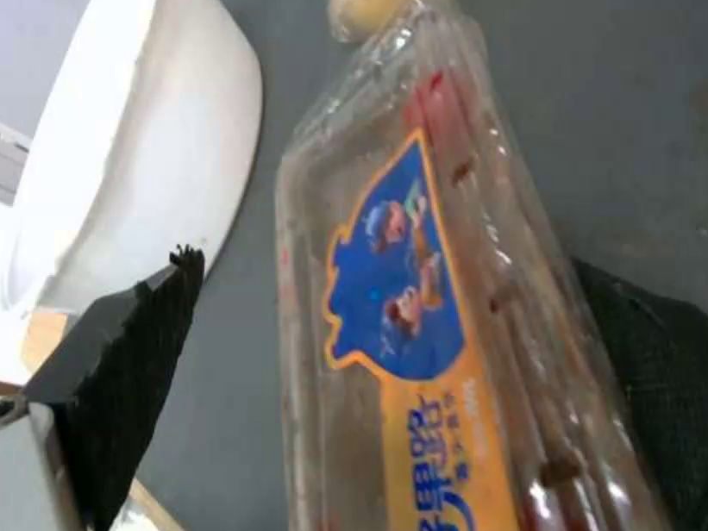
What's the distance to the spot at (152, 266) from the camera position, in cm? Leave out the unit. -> 24.2
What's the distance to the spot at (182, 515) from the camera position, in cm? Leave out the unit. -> 24.4
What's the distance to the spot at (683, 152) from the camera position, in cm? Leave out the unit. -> 12.9
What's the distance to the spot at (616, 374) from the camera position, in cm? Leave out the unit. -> 9.8
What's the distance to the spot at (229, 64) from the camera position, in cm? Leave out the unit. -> 26.0
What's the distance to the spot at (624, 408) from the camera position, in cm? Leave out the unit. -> 9.5
